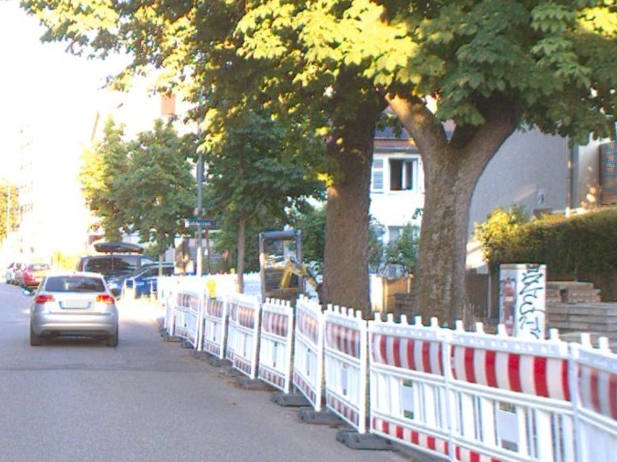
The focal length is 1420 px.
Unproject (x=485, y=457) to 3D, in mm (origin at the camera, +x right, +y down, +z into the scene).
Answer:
(1282, 1582, 10511)

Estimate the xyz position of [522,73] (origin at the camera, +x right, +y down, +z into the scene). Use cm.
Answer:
(267, -189, 1824)

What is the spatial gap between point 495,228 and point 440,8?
43.2ft

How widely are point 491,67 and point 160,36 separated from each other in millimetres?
9123

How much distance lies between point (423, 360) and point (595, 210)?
16.3 meters

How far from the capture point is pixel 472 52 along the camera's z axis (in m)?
17.8

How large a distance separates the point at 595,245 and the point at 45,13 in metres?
12.1

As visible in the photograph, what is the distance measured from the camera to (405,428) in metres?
12.1

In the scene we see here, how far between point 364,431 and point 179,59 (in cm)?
1273

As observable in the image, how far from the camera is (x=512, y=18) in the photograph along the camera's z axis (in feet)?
60.0

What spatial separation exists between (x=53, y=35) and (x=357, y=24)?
4.71 m

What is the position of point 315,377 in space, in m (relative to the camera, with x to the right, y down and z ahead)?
(0.06, 1.54, 15.61)

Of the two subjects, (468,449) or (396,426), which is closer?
(468,449)

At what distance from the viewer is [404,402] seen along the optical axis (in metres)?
12.4

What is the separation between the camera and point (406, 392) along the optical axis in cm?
1232

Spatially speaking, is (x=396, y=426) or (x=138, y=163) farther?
(x=138, y=163)

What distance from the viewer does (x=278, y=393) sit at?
17.1m

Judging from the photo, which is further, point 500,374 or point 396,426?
point 396,426

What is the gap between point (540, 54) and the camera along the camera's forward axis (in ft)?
63.4

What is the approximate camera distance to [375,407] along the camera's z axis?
1292 cm

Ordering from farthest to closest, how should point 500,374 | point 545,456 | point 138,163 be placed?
point 138,163 > point 500,374 > point 545,456

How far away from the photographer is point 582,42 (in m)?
18.5

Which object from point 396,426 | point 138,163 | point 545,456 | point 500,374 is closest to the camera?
point 545,456
